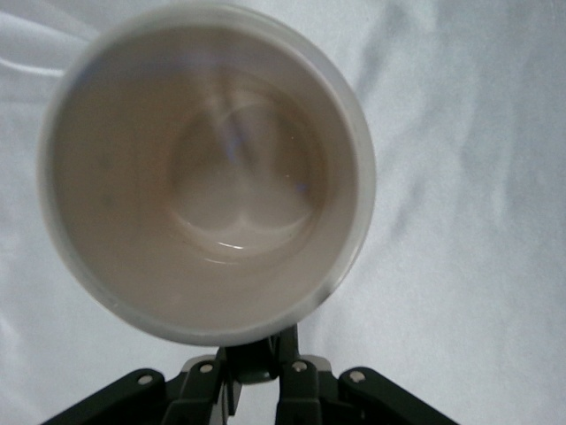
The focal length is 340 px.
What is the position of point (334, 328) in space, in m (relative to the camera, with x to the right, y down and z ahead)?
(0.035, 0.081, 0.239)

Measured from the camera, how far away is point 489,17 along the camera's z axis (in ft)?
0.676

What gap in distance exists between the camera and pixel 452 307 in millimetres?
239

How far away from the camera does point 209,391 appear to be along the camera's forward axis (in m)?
0.101

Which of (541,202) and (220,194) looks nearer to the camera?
(220,194)

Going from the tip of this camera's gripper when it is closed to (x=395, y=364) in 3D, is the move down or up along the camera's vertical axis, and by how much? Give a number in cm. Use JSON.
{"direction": "down", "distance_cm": 4.9}

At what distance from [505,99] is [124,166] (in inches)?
8.86

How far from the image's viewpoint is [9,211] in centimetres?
22.1

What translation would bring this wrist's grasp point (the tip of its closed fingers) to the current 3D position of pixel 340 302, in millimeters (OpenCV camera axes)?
(49, 1, 72)

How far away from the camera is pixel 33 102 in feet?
0.688

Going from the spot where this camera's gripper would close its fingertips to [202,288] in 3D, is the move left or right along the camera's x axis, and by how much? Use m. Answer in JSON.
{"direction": "left", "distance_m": 0.021}

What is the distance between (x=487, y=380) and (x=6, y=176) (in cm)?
36.0

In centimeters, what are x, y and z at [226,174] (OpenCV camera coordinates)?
(-3.0, -2.0, 17.9)

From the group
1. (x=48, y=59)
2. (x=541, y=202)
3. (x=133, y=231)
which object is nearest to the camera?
(x=133, y=231)

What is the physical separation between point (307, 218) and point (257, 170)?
0.036 m

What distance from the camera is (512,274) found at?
0.235 meters

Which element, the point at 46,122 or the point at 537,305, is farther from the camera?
the point at 537,305

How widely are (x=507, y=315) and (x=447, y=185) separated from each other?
10.6cm

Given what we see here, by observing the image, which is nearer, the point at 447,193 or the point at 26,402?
the point at 447,193

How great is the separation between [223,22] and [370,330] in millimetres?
212

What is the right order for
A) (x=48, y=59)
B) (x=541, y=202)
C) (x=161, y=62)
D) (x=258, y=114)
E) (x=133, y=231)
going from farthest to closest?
(x=541, y=202), (x=48, y=59), (x=258, y=114), (x=133, y=231), (x=161, y=62)

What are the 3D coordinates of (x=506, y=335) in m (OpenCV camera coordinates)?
(0.159, 0.087, 0.243)

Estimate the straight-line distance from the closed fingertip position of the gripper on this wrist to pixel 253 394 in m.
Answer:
0.111

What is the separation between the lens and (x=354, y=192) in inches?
7.17

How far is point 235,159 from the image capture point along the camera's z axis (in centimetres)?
17.7

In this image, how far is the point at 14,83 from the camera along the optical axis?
0.208m

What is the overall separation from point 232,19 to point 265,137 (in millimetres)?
75
